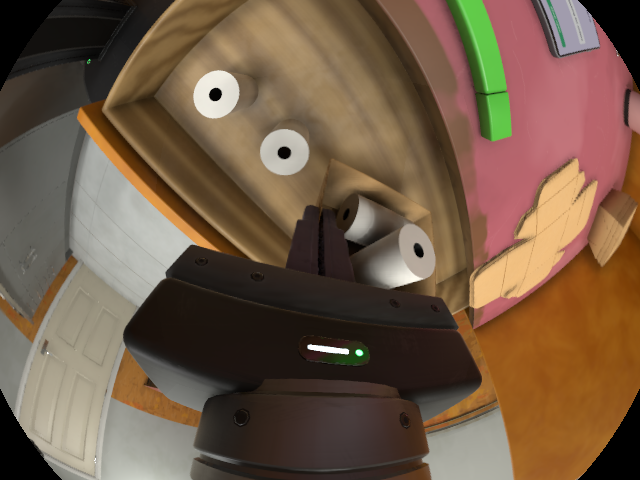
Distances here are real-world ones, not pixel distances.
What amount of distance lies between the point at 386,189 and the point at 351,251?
0.246 feet

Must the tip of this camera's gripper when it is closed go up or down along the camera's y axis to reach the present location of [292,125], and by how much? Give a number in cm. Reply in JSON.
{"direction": "up", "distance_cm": 9.5}

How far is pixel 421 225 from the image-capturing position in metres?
0.23

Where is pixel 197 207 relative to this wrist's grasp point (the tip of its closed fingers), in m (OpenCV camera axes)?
(-0.126, -0.016, 0.010)

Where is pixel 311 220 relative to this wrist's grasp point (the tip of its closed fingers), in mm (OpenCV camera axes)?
(-3, 4, -38)

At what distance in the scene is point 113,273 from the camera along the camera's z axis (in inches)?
50.81

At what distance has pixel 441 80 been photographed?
0.298ft

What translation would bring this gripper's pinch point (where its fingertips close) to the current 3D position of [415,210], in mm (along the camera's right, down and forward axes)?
(112, -16, 41)

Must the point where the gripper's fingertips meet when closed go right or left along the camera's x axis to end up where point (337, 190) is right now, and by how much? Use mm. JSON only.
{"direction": "right", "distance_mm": 20}

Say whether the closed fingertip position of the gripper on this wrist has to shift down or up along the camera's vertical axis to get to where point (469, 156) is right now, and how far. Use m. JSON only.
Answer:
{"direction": "up", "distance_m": 0.045}

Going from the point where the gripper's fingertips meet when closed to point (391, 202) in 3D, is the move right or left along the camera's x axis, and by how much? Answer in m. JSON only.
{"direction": "right", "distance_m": 0.080}

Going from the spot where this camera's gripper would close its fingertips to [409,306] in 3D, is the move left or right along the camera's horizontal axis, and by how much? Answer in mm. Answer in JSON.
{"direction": "right", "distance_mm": 37}

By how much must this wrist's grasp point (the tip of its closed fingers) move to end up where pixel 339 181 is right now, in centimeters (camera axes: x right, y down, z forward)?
(2.2, -4.0, 1.9)

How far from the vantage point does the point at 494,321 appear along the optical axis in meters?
0.33

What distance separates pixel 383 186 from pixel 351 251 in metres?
0.08

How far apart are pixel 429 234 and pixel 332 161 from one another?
0.438ft

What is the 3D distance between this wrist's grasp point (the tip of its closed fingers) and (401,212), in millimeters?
107

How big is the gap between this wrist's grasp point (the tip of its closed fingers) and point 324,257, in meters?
0.08

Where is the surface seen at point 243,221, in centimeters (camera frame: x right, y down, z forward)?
(-9.6, -2.3, 25.3)

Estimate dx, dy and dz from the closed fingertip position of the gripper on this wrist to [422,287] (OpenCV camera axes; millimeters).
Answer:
(110, 67, 16)
